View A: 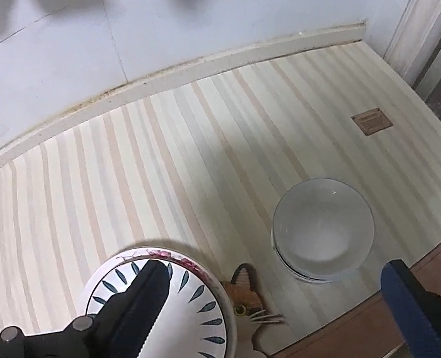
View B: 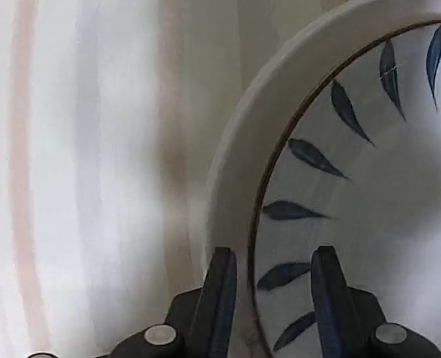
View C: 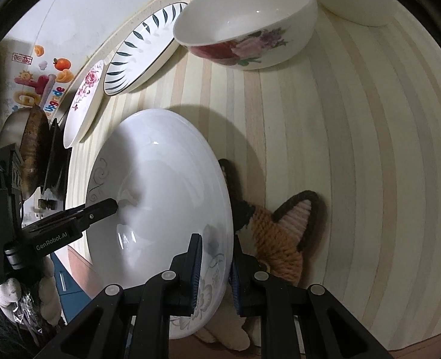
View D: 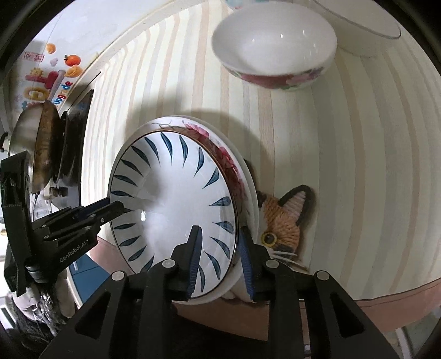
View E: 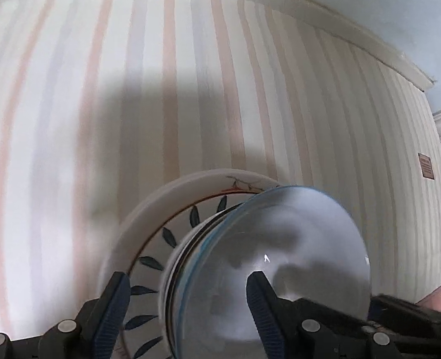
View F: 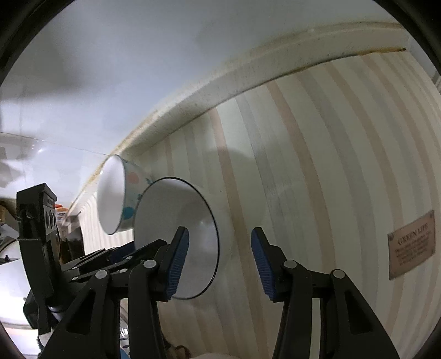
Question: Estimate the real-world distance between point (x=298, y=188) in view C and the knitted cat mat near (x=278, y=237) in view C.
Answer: approx 0.033 metres

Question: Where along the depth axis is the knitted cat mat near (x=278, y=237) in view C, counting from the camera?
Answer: Roughly 0.108 metres.

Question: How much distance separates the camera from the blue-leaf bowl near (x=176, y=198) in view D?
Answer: Estimated at 0.178 metres.

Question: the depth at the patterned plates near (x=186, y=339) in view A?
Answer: It's 0.308 metres away.

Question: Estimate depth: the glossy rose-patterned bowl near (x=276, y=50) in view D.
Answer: About 0.139 metres from the camera.

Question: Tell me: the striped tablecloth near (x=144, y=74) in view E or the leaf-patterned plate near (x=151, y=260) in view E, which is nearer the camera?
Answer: The leaf-patterned plate, by the look of it.

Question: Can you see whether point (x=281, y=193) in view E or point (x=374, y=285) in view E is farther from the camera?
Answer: Point (x=374, y=285) in view E, it's more distant.

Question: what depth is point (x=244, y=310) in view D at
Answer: Estimated at 0.167 metres.

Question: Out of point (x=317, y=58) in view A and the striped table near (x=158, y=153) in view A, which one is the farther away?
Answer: I'd go with point (x=317, y=58) in view A.

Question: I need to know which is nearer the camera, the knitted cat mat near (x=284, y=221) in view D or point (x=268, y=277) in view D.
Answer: Point (x=268, y=277) in view D, I think.

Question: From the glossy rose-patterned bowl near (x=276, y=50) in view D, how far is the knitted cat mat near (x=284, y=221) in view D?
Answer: About 0.189 metres.

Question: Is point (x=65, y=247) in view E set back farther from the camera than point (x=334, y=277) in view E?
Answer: yes

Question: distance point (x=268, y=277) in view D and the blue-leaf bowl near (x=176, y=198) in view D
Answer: Around 0.132 metres.

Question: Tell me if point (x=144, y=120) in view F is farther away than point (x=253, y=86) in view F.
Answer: yes

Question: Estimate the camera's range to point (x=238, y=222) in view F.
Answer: About 0.170 metres.

